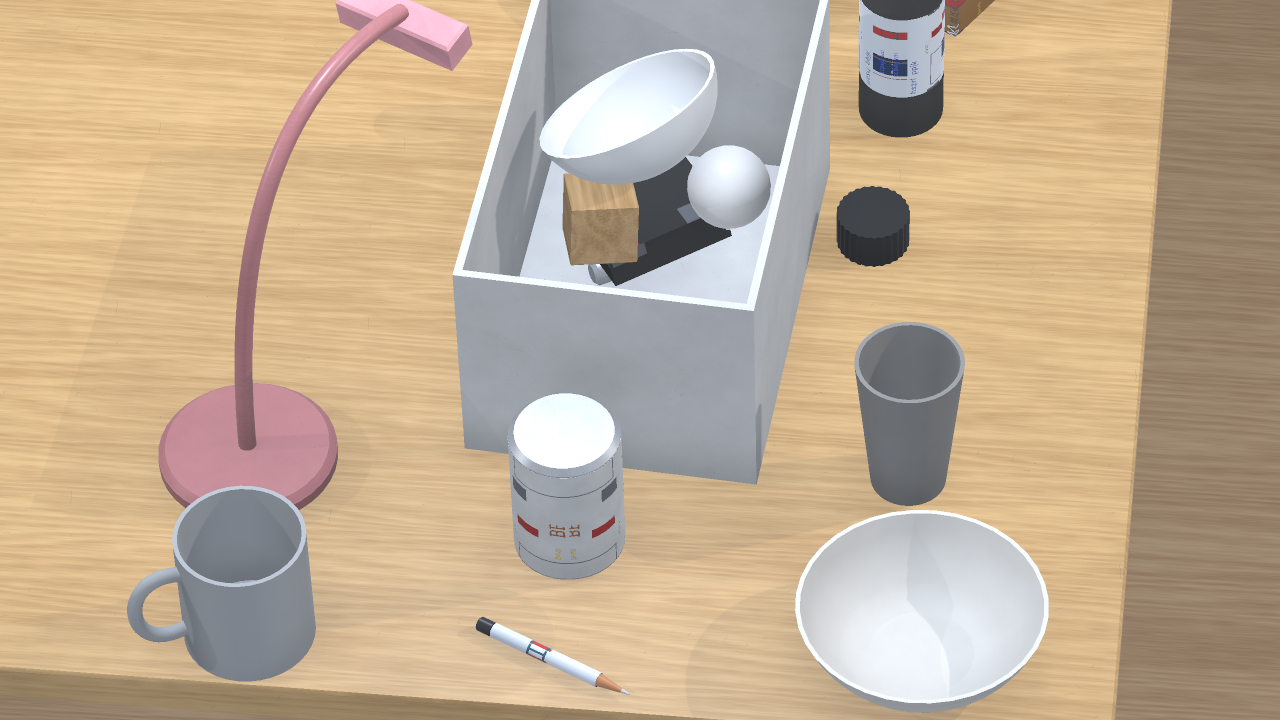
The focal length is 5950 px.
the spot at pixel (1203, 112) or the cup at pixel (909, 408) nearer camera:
the cup at pixel (909, 408)
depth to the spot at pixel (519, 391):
3.96 m
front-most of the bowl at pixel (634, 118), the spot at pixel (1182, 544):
the bowl at pixel (634, 118)
